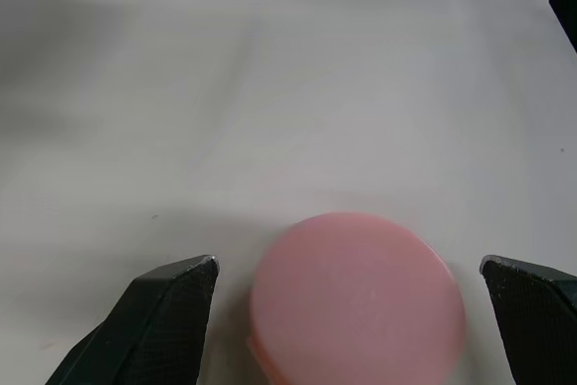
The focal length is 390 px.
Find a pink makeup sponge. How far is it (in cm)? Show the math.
Pixel: (357, 312)
Edge pixels: (252, 317), (464, 317)
Apparent size = 464 - 252 = 212 px
Actual size ≈ 5.3 cm
Distance from the camera = focal length · actual size / apparent size = 390 · 5.3 / 212 = 9.8 cm
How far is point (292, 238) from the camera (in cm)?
10.4
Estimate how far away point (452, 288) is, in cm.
10.2
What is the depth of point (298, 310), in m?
0.094
